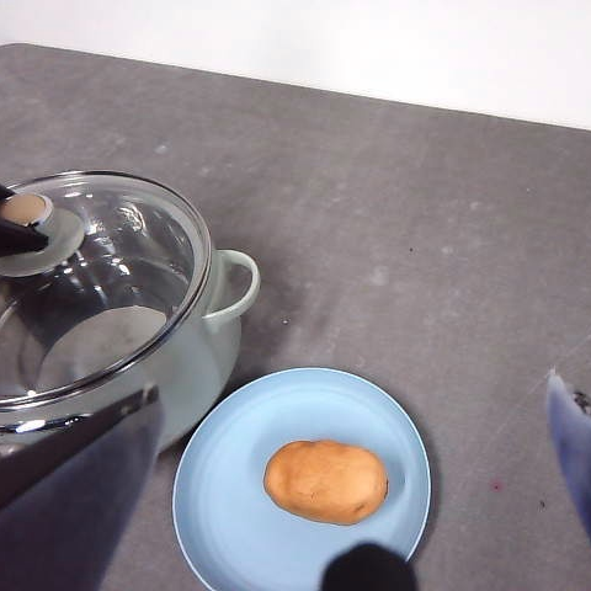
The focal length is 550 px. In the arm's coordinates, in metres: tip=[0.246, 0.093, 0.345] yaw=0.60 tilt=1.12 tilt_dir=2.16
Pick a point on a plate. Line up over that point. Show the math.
Plate: at (240, 468)
Spot straight below the gripper: below the picture
Error right in the picture ~ -0.090 m
Error up in the picture ~ 0.137 m
Picture right, in the arm's axes = (cos(yaw), sin(yaw)) = (cos(0.60), sin(0.60)) = (0.825, 0.565)
Picture up, in the arm's axes = (-sin(yaw), cos(yaw)) = (-0.565, 0.825)
Move = error right * picture right + error up * picture up = -0.090 * (0.825, 0.565) + 0.137 * (-0.565, 0.825) = (-0.152, 0.062) m
Target = tip + move = (0.246, 0.093) + (-0.152, 0.062) = (0.094, 0.155) m
Length of the move = sqrt((-0.152)**2 + 0.062**2) = 0.164 m
Lined up before the move (within 0.02 m)? 0.164 >= 0.02, so no
